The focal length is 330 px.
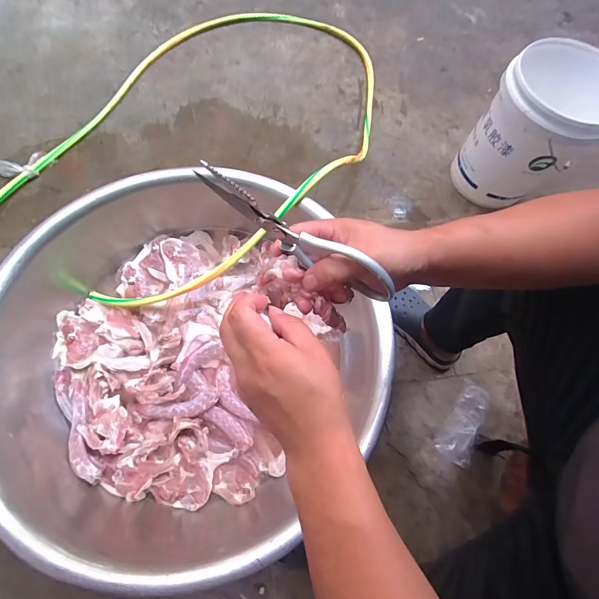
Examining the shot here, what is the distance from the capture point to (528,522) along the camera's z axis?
430 millimetres

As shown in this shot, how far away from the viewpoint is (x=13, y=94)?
121.0 centimetres

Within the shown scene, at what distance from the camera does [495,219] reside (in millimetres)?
313

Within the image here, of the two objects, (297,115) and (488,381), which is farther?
(297,115)

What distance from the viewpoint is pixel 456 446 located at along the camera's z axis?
0.766m

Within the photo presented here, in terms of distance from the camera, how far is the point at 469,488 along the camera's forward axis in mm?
752

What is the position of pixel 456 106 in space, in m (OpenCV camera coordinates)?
(0.609, -0.751, 1.270)

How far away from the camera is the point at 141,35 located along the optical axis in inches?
49.28

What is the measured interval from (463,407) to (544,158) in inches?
28.01

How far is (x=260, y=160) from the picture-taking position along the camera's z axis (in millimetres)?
1066

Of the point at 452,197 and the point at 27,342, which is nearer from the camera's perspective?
the point at 27,342

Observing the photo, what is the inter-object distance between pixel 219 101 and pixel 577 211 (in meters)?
1.217

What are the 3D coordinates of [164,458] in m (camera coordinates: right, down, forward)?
(-0.279, 0.327, 0.673)

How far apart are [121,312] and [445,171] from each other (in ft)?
3.649

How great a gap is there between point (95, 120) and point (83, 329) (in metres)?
0.832

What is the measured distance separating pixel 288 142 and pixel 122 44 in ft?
2.784

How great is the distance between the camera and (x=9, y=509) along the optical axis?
19.53 inches

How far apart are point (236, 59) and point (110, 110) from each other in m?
0.507

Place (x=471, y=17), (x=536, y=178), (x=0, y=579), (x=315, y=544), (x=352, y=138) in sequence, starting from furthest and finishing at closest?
(x=471, y=17) → (x=352, y=138) → (x=536, y=178) → (x=0, y=579) → (x=315, y=544)

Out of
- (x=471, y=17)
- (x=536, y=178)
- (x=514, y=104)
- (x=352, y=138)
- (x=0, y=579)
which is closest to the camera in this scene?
(x=0, y=579)

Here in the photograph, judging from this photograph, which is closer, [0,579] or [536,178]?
[0,579]

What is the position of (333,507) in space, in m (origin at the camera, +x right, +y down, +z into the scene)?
(0.023, 0.140, 0.221)

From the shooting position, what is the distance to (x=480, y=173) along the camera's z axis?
1004 millimetres
